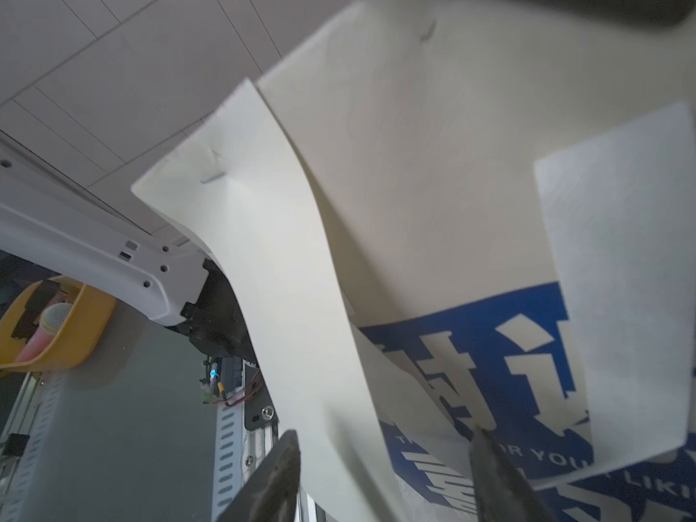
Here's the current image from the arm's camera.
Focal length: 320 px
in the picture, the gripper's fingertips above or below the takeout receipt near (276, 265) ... below
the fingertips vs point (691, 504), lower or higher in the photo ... higher
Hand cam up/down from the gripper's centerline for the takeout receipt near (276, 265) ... up
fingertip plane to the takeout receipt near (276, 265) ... 2.6 centimetres
